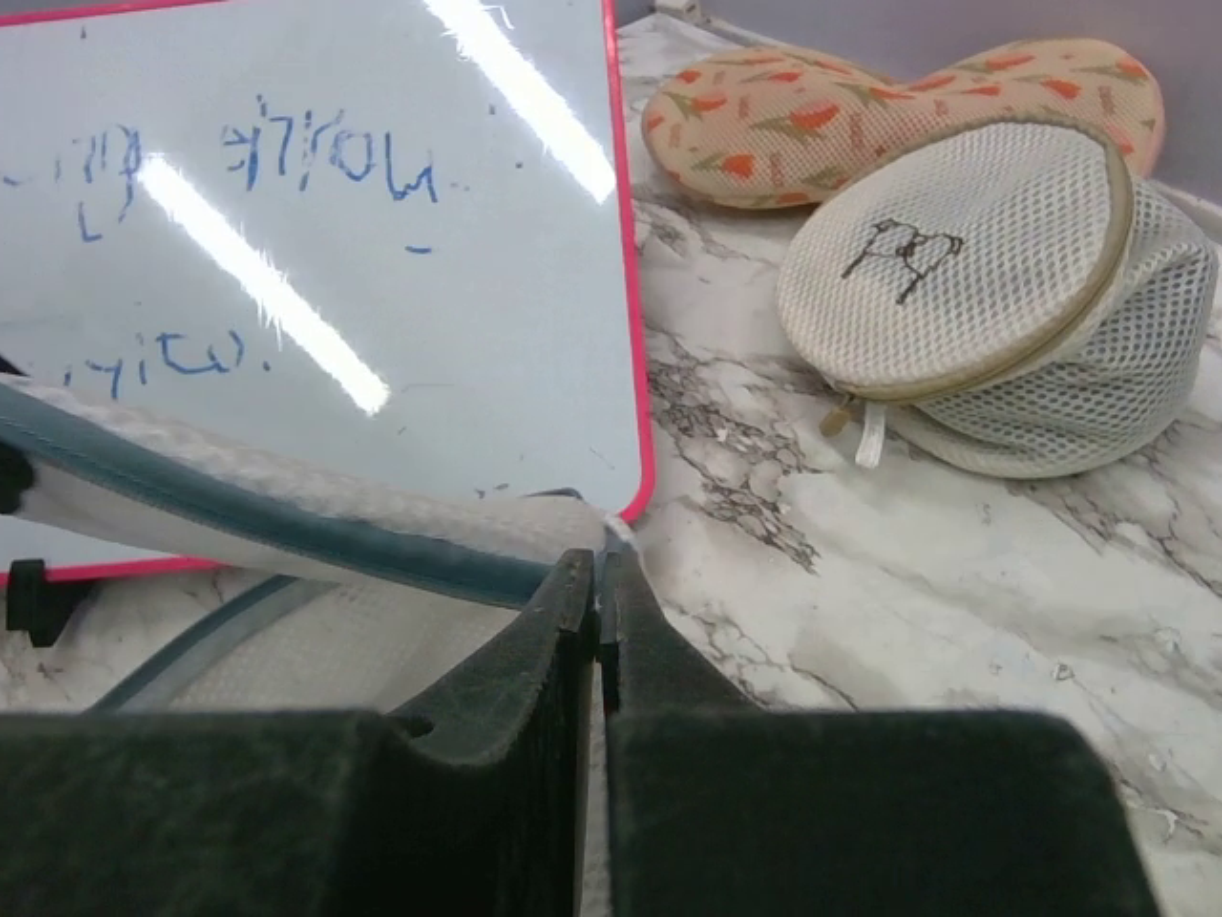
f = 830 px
Query: Camera-to-whiteboard at (262, 209) range in cm? Roughly is fine.
Result: 40cm
Query: Planning a pinch grasp: is the laundry bag at (997, 281) narrower than the 40cm finger gap? (Y/N)
Result: Y
